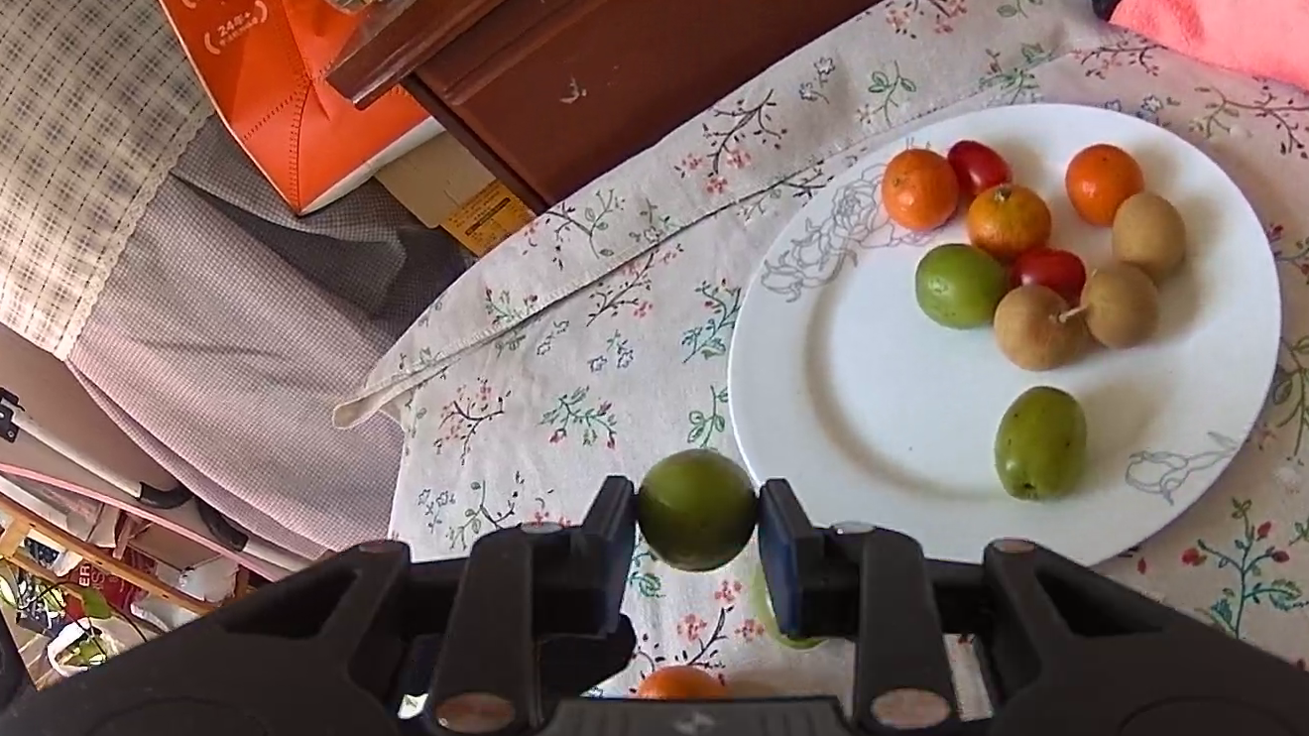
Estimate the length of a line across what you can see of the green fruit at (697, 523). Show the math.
Actual size ≈ 2.4 cm
Endpoints: (697, 448), (697, 571)
Apparent size = 571 - 448 = 123 px
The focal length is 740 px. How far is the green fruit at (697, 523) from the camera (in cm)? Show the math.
Depth = focal length × actual size / apparent size = 740 × 2.4 / 123 = 14.4 cm
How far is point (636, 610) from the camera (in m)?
0.265
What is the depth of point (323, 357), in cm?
55.3
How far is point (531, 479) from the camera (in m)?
0.338
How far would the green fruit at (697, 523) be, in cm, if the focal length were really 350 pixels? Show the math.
Depth = focal length × actual size / apparent size = 350 × 2.4 / 123 = 6.8 cm
